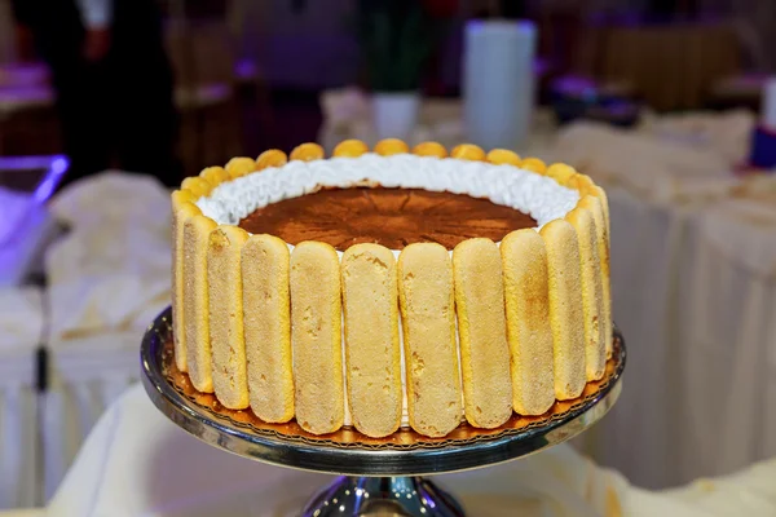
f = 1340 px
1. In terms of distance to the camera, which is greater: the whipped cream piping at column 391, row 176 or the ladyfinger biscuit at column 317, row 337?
The whipped cream piping
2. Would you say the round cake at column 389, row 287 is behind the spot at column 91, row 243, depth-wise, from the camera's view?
Nope
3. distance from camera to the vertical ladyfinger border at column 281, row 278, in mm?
745 mm
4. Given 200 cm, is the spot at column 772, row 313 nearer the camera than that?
Yep
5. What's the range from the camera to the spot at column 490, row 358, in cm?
75.0 cm
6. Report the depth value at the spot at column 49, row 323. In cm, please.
120.2 cm
